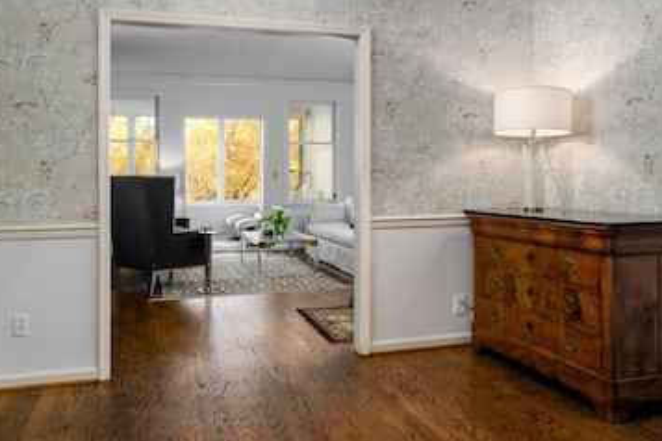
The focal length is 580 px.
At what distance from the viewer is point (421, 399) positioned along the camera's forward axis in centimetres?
282

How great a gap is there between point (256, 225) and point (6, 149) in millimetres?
4660

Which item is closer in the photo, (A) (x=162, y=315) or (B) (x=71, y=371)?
(B) (x=71, y=371)

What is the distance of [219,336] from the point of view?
3.90 meters

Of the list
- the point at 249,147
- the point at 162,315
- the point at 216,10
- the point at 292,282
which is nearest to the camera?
the point at 216,10

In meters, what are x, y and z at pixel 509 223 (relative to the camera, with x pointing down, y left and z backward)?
(0.01, -0.95, -3.16)

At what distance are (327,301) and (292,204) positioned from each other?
362 centimetres

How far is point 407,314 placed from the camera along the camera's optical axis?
142 inches

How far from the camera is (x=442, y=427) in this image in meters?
2.50

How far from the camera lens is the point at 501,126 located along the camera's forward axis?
11.0 feet

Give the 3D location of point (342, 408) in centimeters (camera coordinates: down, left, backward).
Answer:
(86, -5, -270)

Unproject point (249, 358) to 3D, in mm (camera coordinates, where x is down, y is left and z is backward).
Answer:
(798, 476, -3411)

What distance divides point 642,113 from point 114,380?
10.0 ft

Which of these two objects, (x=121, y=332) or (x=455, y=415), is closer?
(x=455, y=415)

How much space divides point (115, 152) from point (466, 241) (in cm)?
569

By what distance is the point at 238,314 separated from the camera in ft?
14.8

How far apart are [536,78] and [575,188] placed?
782 millimetres

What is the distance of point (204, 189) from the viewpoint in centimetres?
831

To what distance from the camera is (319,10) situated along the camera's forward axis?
3333 mm

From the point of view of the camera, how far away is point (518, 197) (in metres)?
3.81

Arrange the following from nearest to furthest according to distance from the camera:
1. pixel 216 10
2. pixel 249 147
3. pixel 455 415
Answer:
pixel 455 415 → pixel 216 10 → pixel 249 147

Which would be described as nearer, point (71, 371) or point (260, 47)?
point (71, 371)

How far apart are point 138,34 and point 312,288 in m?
2.98
